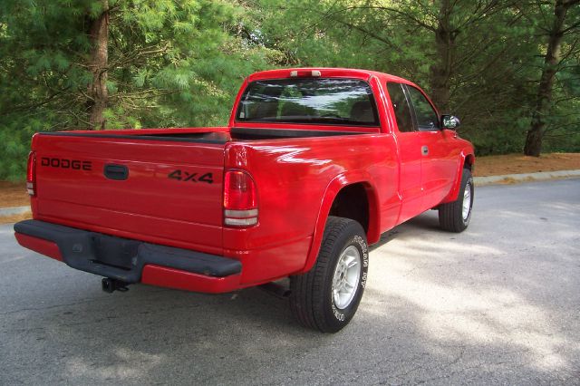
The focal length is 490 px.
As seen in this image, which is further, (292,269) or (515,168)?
(515,168)

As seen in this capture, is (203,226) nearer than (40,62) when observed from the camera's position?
Yes

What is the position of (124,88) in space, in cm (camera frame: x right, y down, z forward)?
(-345, -218, 1028)

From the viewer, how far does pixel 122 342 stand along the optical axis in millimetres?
3299

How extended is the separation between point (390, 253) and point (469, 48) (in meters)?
9.57

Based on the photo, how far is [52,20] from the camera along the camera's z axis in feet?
28.5

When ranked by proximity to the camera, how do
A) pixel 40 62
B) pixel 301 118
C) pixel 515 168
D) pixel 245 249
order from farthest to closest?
pixel 515 168
pixel 40 62
pixel 301 118
pixel 245 249

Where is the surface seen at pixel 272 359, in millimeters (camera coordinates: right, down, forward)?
(-111, 1043, 3094)

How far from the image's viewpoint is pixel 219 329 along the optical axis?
139 inches

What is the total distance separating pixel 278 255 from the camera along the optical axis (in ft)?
9.55

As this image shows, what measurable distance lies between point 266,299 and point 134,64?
24.3 ft

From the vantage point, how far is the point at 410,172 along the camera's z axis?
15.2 feet

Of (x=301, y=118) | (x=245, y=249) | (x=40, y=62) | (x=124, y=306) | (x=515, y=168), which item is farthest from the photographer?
(x=515, y=168)

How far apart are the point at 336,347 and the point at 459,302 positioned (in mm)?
1364

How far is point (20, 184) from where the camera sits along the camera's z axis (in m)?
10.1

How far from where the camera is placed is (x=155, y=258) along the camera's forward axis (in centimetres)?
274

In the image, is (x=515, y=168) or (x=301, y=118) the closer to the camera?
(x=301, y=118)

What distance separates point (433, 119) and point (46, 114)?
7338mm

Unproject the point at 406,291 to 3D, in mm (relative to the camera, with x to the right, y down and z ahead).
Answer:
(1025, 865, 4340)

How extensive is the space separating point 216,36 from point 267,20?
4622 mm

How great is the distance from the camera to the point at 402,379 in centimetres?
288

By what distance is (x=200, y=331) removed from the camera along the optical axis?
349 cm

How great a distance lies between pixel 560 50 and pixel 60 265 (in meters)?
17.9
